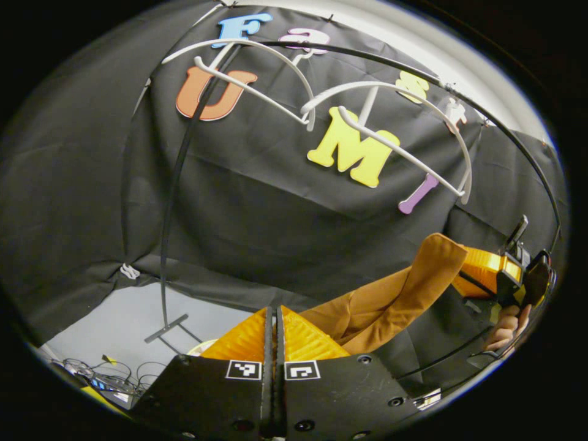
| estimated 3D distance, the spot at pixel (217, 237) to the spot at pixel (223, 103) | 0.62m |
| the spot at pixel (389, 190) depth estimate | 0.72m |
| distance the spot at pixel (171, 313) to the spot at pixel (360, 266) | 1.05m |
| depth reading for the spot at pixel (171, 313) | 0.79m |
